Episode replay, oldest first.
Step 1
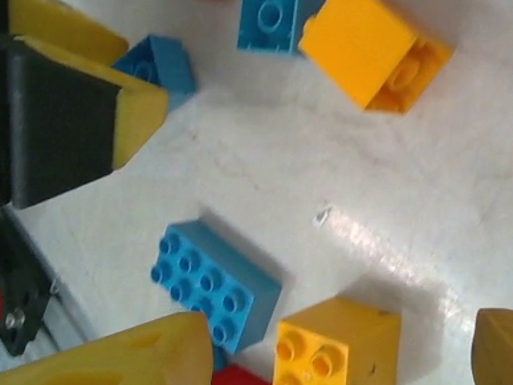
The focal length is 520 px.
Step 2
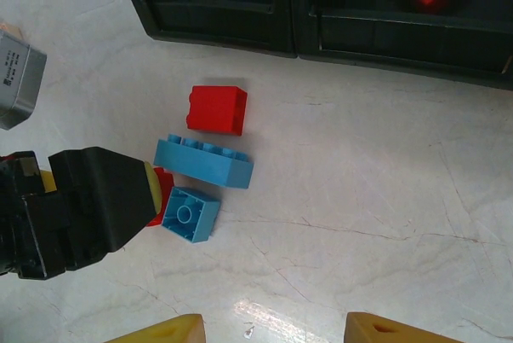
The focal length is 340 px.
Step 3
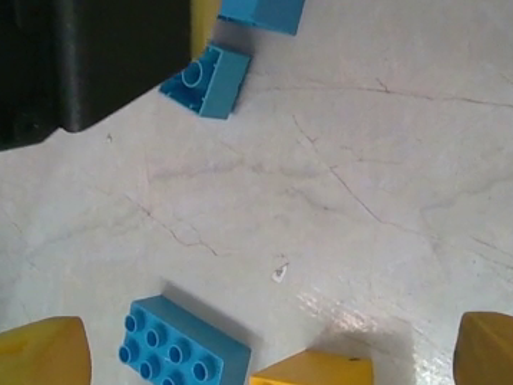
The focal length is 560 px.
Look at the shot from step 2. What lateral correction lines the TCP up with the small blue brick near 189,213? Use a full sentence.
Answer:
Measured sideways from the fingers, the position of the small blue brick near 189,213 is 6.0 centimeters left.
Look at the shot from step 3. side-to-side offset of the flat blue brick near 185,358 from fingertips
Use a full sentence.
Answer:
With respect to the gripper tips, the lateral displacement of the flat blue brick near 185,358 is 3.6 centimeters left.
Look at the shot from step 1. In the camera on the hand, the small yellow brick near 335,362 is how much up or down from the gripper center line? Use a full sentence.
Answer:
According to the wrist camera, the small yellow brick near 335,362 sits relative to the claw's center line at 7.2 centimeters down.
